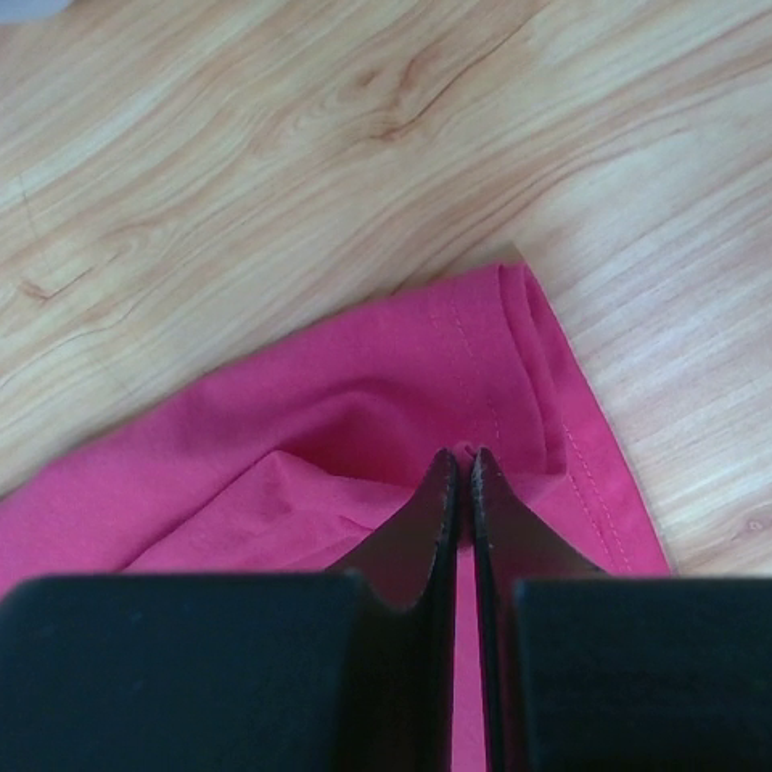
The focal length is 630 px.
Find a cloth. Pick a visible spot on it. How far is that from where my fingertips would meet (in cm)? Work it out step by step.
Where the fingertips would meet: at (467, 468), depth ≈ 14.9 cm
Cloth: at (277, 459), depth ≈ 19.5 cm
Ahead = object depth - fingertip depth = 19.5 - 14.9 = 4.6 cm
Right of the fingertips ≈ -6.0 cm
Down from the fingertips ≈ 0.4 cm
Total distance = sqrt(ahead^2 + right^2 + down^2) = sqrt(4.6^2 + (-6.0)^2 + 0.4^2) = 7.6 cm
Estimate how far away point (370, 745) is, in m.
0.04
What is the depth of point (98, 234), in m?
0.19
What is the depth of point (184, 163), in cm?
17.9
